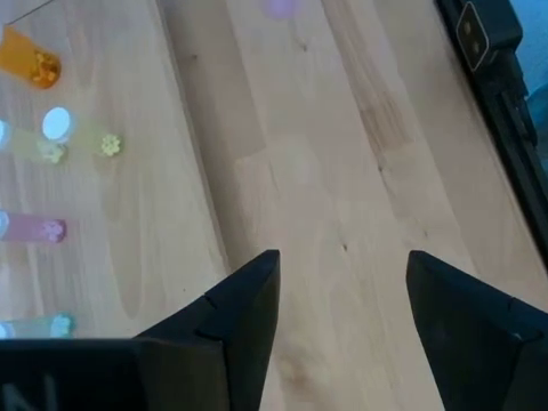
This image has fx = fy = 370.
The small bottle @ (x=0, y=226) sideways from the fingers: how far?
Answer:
Should be 25.6 cm to the left.
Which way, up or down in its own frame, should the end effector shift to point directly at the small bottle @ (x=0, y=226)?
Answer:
Move down.
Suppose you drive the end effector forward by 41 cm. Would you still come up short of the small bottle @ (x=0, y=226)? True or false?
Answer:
false
